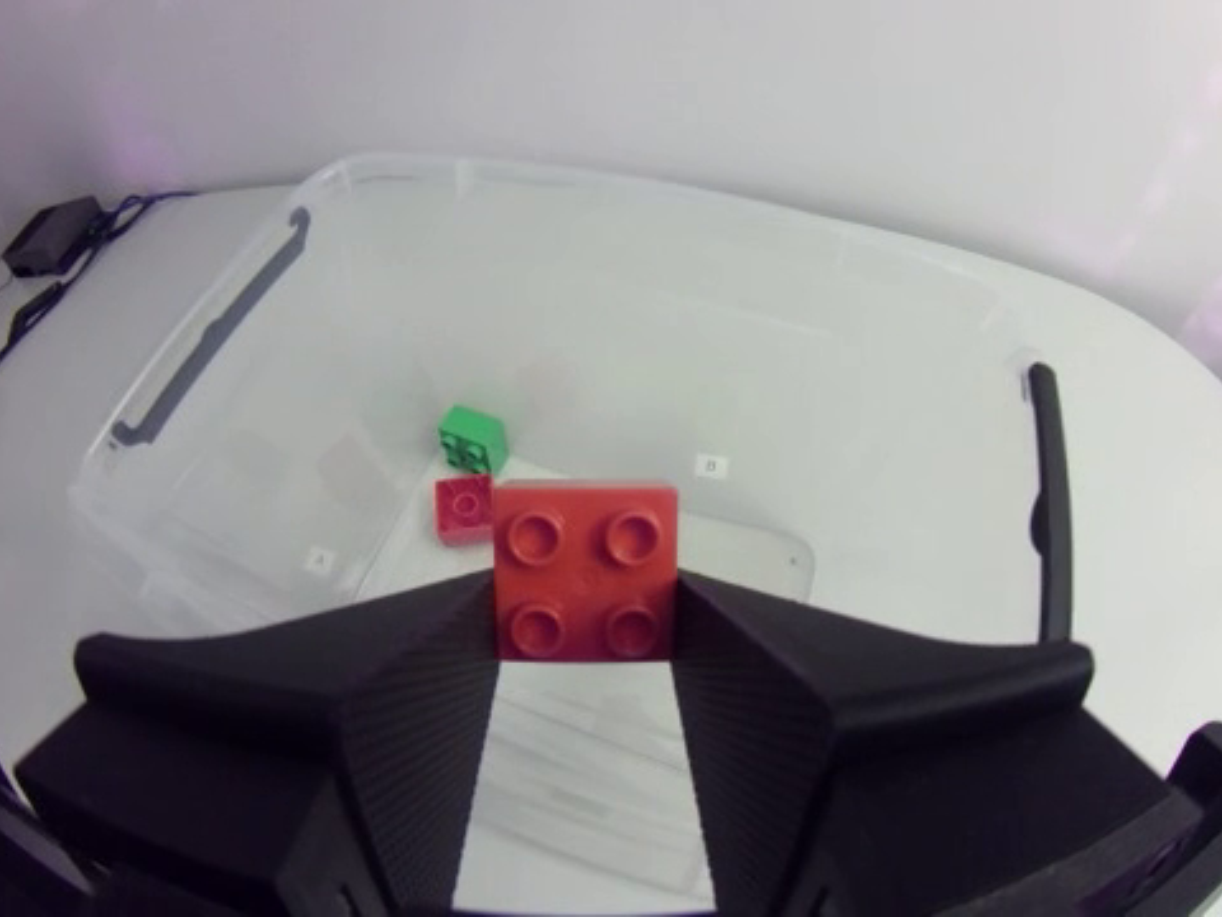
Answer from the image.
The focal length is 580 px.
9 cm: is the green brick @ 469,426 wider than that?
No.
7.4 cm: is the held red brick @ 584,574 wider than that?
No.
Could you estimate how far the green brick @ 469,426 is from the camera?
31.1 cm.
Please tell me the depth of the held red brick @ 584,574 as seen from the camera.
9.6 cm.
